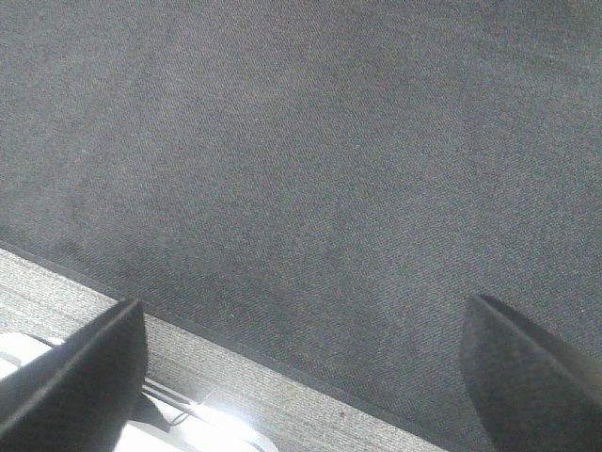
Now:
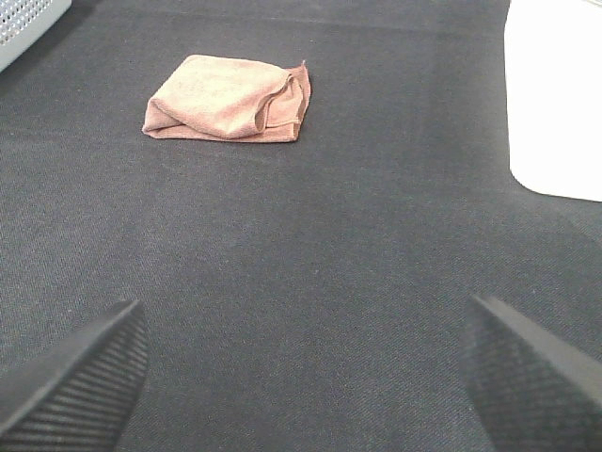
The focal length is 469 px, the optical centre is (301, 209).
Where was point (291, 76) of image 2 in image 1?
out of view
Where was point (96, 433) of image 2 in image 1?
on the gripper
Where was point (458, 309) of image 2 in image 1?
[514, 213]
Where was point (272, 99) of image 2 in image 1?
out of view
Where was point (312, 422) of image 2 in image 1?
[328, 308]
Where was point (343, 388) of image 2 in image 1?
[366, 279]
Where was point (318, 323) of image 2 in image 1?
[350, 206]
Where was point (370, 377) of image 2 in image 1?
[397, 272]
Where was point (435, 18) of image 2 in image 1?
out of view
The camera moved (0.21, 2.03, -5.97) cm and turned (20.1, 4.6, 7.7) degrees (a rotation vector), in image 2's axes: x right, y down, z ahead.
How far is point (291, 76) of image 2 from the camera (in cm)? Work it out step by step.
Match in image 1: out of view, so can't triangulate
Depth by eye ~ 56.7 cm
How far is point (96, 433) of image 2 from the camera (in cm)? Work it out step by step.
Match in image 1: it moves with the camera, so can't triangulate
Depth by eye ~ 9.3 cm
